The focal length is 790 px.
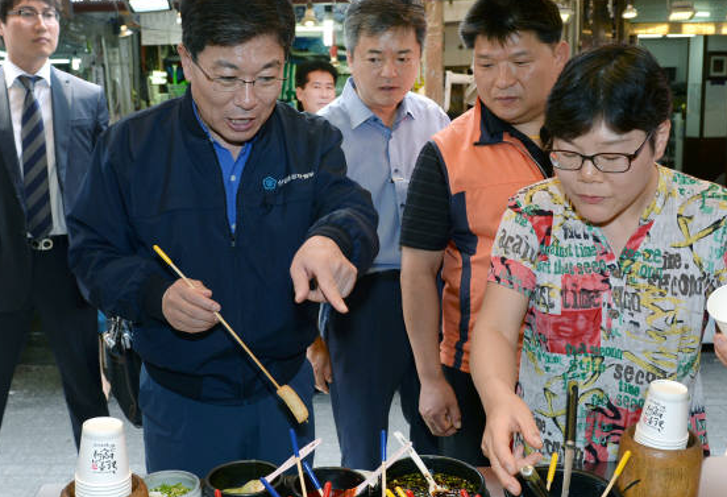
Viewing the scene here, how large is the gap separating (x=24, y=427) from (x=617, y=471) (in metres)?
3.87

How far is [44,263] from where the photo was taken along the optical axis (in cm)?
319

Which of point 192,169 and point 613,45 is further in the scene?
point 192,169

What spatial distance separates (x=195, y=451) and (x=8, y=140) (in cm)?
173

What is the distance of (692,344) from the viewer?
1692mm

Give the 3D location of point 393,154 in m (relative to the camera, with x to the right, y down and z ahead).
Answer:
(0.11, -0.36, 3.05)

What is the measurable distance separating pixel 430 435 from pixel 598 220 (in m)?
1.37

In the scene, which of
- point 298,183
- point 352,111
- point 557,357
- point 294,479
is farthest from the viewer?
point 352,111

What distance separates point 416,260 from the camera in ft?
7.83

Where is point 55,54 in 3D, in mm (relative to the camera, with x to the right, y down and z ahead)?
(-2700, -1700, 6949)

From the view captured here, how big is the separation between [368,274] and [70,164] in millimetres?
1303

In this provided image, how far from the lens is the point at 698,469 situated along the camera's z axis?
1.31 metres

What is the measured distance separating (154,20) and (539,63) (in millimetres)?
5603

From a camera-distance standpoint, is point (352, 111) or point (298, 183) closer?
point (298, 183)

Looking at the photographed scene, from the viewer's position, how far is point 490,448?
1.40 m

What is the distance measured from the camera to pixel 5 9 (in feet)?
10.2

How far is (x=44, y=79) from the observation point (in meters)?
3.22

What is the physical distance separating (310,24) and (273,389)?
470cm

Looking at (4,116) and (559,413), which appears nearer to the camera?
(559,413)

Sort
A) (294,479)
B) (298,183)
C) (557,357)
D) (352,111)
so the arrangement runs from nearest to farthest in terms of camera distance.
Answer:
(294,479), (557,357), (298,183), (352,111)

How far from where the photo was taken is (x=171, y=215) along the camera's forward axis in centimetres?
197

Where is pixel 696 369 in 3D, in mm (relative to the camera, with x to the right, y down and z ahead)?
(739, 269, 1752)

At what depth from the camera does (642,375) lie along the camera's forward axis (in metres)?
1.68
